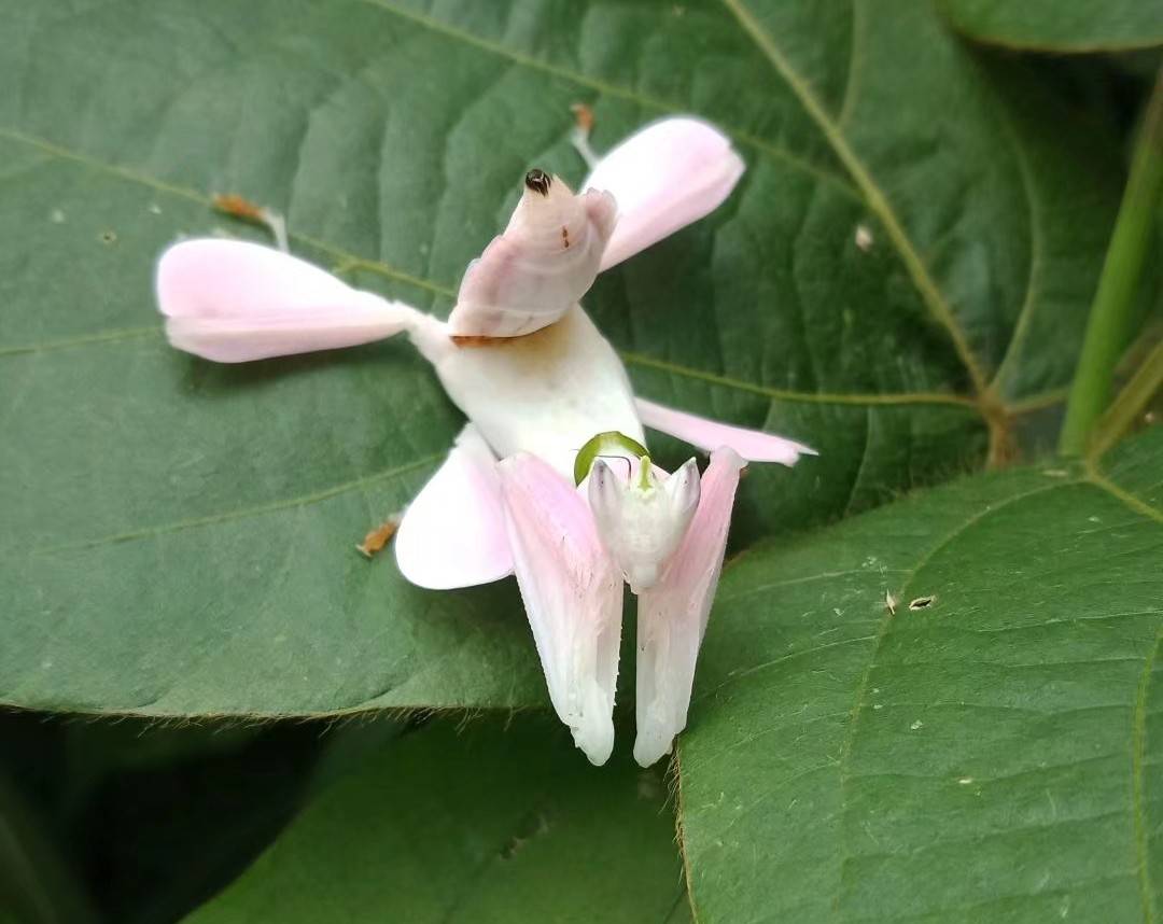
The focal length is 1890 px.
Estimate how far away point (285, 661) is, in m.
0.10
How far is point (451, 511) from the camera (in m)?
0.10
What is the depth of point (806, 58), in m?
0.12
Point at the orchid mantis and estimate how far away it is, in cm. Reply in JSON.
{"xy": [534, 420], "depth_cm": 10.3}
